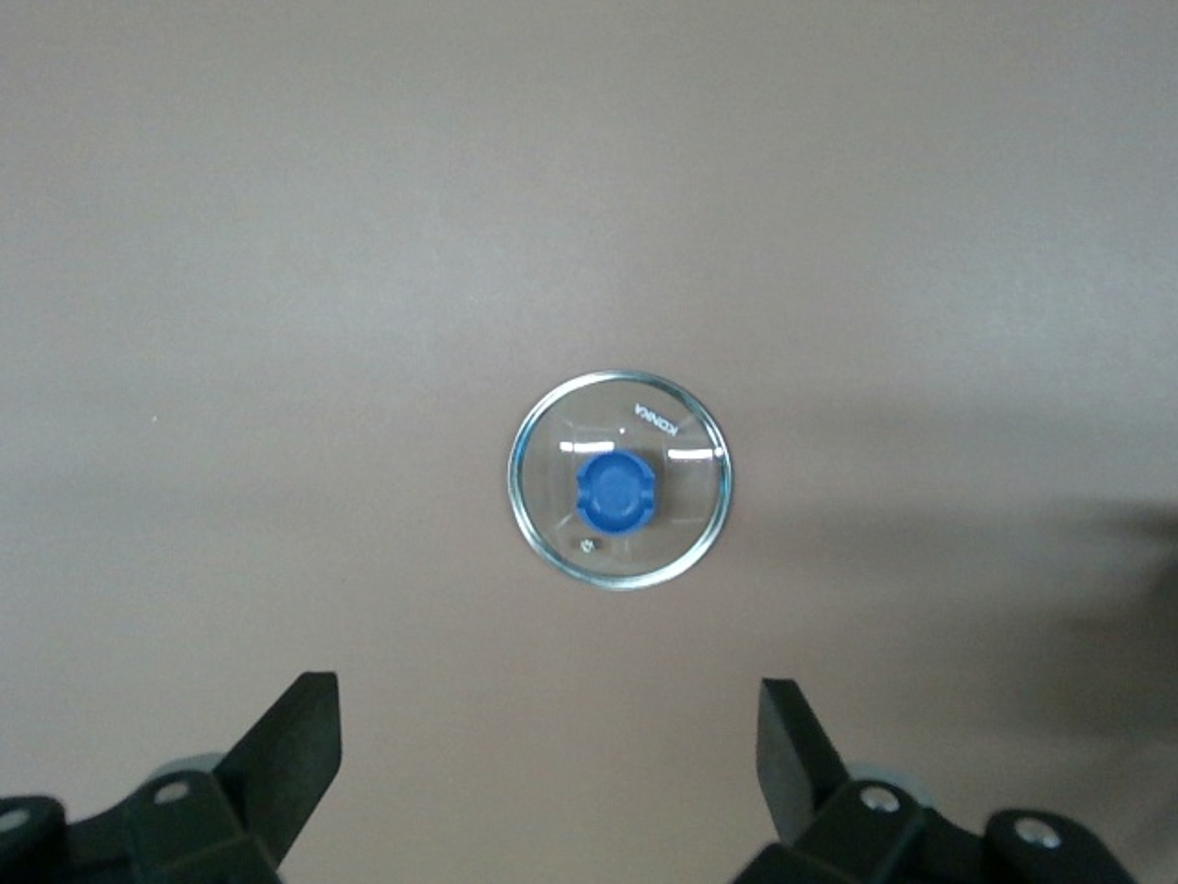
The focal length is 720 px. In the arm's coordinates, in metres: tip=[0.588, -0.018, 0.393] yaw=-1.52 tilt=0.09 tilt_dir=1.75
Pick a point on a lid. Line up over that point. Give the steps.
Lid: pixel (621, 479)
Where the gripper would land: (626, 489)
Error right in the image ≈ -0.004 m
Error up in the image ≈ 0.007 m
Image right, in the arm's axes = (cos(yaw), sin(yaw)) = (cos(-1.52), sin(-1.52)) = (0.051, -0.999)
Image up, in the arm's axes = (-sin(yaw), cos(yaw)) = (0.999, 0.051)
Move = error right · image right + error up · image up = -0.004 · (0.051, -0.999) + 0.007 · (0.999, 0.051) = (0.007, 0.004) m
New position = tip + move = (0.588, -0.018) + (0.007, 0.004) = (0.595, -0.014) m
Length of the move = √(0.007² + 0.004²) = 0.008 m
Lined up before the move (within 0.02 m)? 0.008 < 0.02, so yes
